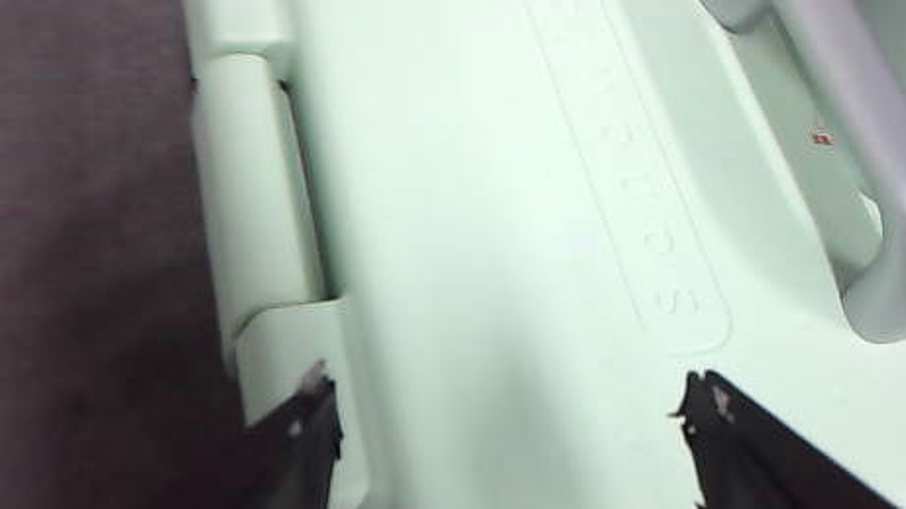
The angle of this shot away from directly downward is 30°.
